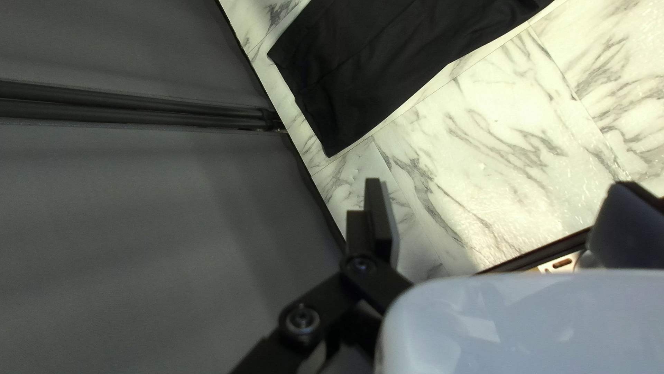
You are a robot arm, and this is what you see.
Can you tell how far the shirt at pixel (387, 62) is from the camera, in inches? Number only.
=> 26.5
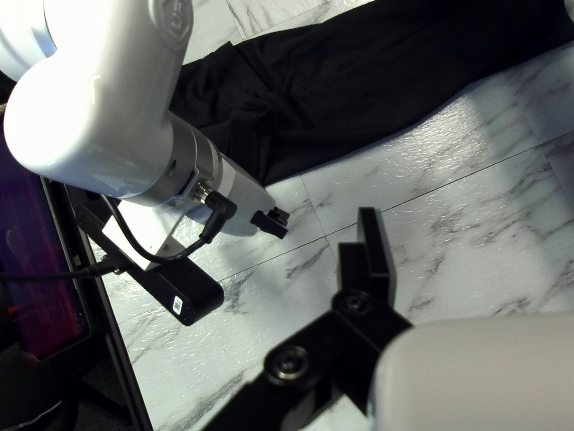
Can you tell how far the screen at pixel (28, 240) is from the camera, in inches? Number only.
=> 26.2
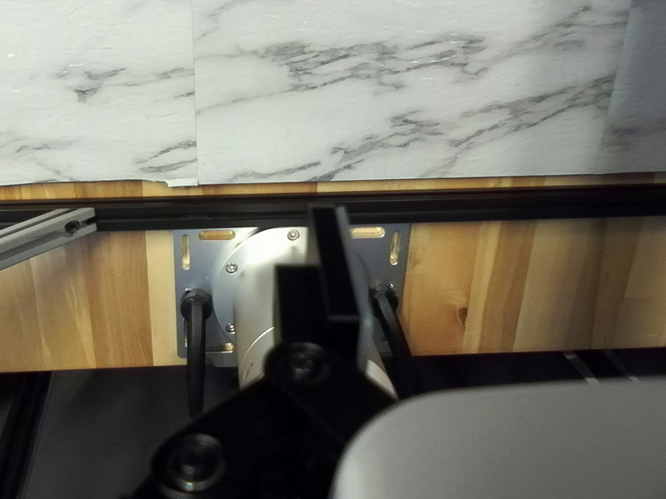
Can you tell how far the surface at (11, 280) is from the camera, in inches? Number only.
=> 21.5
